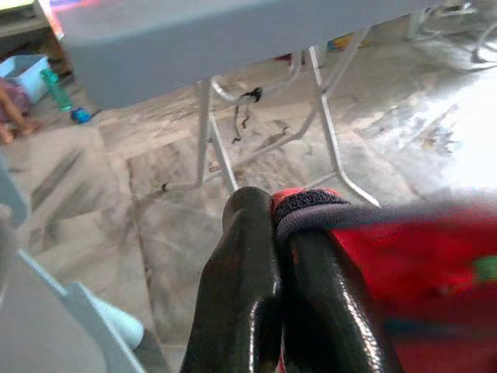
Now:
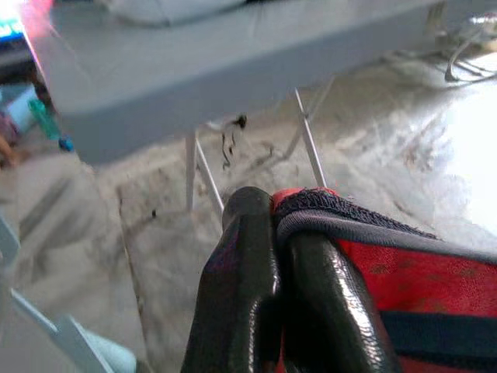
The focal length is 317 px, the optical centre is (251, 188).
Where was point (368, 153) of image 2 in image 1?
[385, 135]
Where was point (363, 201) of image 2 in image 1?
[377, 183]
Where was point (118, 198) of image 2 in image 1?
[128, 171]
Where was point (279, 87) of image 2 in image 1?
[305, 38]
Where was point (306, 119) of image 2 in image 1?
[323, 94]
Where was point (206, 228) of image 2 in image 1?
[216, 203]
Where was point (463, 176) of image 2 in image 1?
[484, 161]
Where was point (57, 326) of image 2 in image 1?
[67, 292]
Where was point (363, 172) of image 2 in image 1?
[379, 153]
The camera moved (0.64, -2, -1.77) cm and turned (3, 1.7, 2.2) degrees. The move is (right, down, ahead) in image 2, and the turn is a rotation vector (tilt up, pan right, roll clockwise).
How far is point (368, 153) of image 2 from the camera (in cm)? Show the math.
In image 1: (385, 135)
Lens distortion: small
With the camera's turn undone = (385, 135) rotated by (-3, -1.7, -2.2) degrees = (371, 148)
Disparity in y = 148 - 153 = -5 px, too small to triangulate
Depth by eye ≈ 123.3 cm
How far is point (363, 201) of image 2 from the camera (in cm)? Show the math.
In image 1: (377, 183)
Lens distortion: small
With the camera's turn undone = (377, 183) rotated by (-3, -1.7, -2.2) degrees = (366, 195)
Disparity in y = 195 - 201 = -6 px, too small to triangulate
Depth by eye ≈ 104.5 cm
